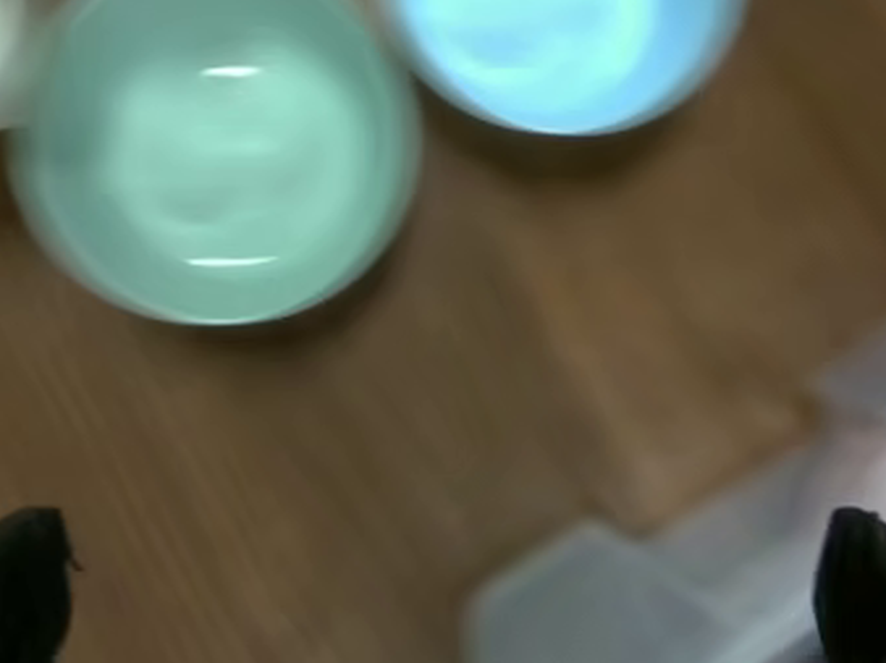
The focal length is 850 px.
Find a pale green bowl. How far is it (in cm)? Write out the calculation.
Pixel: (218, 140)
Opposite edges: (46, 69), (402, 210)
Size in the image = √((402 - 46)² + (210 - 69)²) = 383 px
Physical size ≈ 13.1 cm
Depth = focal length · physical size / size in the image = 850 · 13.1 / 383 = 29.1 cm
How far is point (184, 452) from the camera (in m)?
0.315
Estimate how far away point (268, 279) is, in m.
0.318
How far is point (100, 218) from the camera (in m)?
0.303
